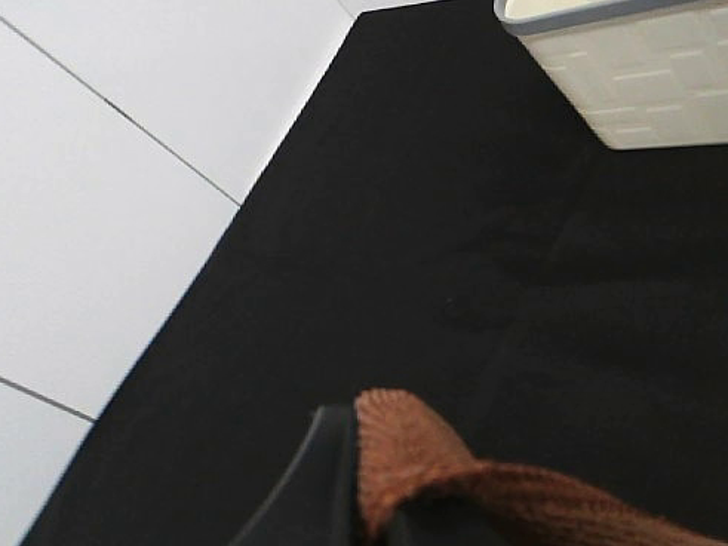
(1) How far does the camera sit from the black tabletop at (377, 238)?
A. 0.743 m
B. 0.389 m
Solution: A
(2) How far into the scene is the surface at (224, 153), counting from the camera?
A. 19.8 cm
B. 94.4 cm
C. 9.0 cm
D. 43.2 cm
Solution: B
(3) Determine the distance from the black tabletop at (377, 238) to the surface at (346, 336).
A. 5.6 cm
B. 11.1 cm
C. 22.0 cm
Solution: B
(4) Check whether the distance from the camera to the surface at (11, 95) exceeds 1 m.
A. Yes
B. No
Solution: B
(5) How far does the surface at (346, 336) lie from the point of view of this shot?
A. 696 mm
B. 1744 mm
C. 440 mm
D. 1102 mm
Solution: A
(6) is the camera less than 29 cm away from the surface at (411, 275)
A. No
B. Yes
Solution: A
